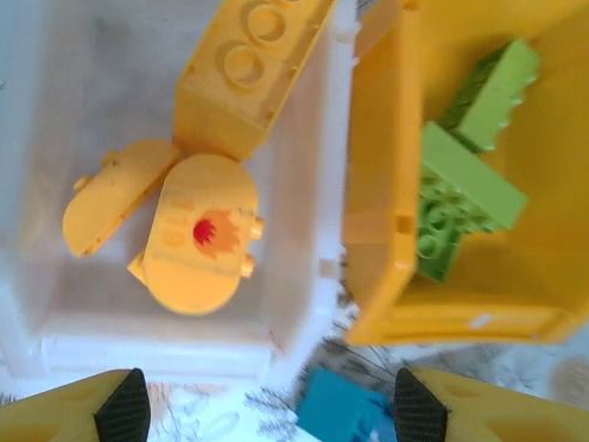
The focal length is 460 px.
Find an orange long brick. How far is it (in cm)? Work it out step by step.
Position in the image: (260, 43)
Opposite edges: (208, 26), (298, 73)
Apparent size = √((298 - 208)² + (73 - 26)²) = 102 px
Actual size ≈ 3.1 cm
Depth = focal length × actual size / apparent size = 460 × 3.1 / 102 = 14.0 cm
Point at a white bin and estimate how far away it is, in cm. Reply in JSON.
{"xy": [23, 328], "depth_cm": 16.5}
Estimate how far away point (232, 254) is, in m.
0.182
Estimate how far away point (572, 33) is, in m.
0.231
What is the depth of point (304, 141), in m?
0.191
